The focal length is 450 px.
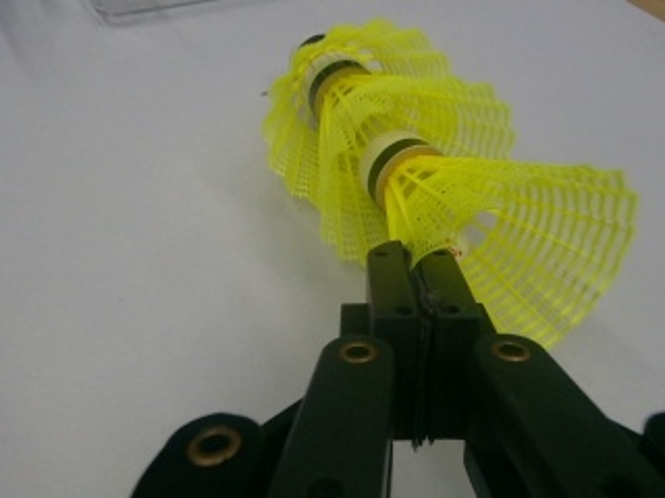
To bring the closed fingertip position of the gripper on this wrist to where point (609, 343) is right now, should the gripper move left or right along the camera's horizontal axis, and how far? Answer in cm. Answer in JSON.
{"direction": "right", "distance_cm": 7.4}

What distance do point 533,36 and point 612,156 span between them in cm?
10.1

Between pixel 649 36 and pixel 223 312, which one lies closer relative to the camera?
pixel 223 312

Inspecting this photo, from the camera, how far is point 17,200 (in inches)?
6.25

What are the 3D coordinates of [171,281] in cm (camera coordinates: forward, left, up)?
(14.4, 5.0, -1.0)

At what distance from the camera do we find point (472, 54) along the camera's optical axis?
0.24m

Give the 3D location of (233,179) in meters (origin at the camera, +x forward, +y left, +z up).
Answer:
(0.172, 0.036, 0.026)

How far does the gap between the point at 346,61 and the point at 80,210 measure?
0.10m

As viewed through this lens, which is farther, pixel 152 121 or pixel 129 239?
pixel 152 121

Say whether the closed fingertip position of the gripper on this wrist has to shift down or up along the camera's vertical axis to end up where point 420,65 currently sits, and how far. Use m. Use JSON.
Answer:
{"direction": "up", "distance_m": 0.062}

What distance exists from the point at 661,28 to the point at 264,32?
255 mm

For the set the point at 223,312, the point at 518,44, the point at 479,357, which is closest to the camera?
the point at 479,357

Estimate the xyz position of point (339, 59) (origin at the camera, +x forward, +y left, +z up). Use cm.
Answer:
(13.9, -0.2, 5.9)

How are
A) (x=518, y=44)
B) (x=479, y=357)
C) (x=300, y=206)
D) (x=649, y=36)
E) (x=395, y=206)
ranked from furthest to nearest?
(x=649, y=36) → (x=518, y=44) → (x=300, y=206) → (x=395, y=206) → (x=479, y=357)

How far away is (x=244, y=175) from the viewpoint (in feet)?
0.57

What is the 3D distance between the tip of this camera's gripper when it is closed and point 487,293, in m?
0.03

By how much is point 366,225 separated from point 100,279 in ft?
0.28

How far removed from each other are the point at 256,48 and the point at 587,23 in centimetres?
20.7

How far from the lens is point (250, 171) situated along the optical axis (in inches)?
6.87

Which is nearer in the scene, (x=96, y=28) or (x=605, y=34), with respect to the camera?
(x=96, y=28)

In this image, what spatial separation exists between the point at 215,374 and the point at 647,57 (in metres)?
0.29

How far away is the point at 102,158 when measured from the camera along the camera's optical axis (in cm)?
17.3

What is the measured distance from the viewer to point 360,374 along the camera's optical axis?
2.53 inches

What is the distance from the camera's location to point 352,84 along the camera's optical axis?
12.6cm

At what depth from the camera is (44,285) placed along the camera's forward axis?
0.461 ft

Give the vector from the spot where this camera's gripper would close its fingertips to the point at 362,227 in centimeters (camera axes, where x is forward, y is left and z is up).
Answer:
(1.1, 0.9, 1.5)

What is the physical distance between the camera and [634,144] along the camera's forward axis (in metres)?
0.20
